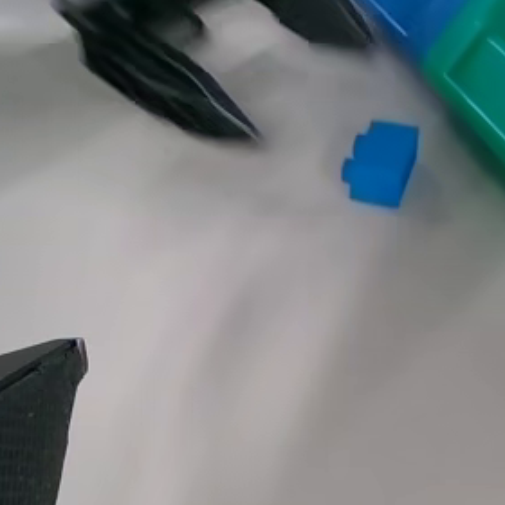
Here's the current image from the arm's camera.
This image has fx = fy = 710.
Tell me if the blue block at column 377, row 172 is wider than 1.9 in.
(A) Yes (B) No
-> (B) No
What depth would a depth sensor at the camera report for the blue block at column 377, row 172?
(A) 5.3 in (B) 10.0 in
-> (B) 10.0 in
